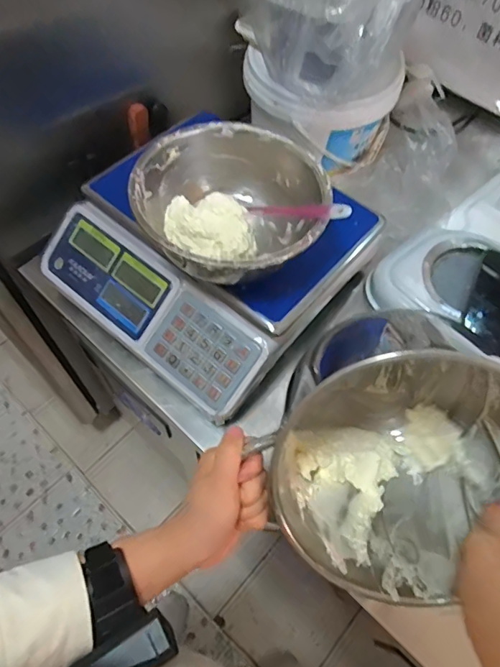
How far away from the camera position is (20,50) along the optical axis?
29.33 inches

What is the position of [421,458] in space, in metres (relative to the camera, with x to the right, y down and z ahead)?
(0.194, 0.142, 0.527)

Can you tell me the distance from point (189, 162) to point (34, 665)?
0.494m

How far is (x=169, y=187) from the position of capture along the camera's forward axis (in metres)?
0.556

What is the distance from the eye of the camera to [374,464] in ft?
1.711

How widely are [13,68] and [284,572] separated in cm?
120.2

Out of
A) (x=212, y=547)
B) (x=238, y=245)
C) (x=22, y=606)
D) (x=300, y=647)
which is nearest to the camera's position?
(x=22, y=606)

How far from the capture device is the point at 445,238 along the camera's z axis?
0.653 metres

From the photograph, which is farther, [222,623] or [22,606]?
[222,623]

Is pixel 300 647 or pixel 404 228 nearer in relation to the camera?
pixel 404 228

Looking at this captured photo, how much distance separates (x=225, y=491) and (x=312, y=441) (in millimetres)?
164

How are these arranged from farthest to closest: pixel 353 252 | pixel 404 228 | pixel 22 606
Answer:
pixel 404 228, pixel 353 252, pixel 22 606

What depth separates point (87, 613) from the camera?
1.085 ft

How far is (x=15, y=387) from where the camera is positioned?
1.357 m

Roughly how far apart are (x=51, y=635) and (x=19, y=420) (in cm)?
110.3

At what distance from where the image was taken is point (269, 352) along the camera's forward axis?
1.702ft

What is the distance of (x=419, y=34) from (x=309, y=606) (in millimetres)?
1255

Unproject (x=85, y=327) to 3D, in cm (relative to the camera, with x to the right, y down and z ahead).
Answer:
(-22.9, -0.9, 65.0)

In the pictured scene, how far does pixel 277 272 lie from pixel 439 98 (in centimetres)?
61.5

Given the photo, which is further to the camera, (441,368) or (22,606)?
(441,368)

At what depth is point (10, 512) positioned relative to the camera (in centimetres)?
120.2

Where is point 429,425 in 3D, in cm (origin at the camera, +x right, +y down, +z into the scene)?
(20.3, 10.4, 52.7)

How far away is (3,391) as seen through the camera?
1.347m
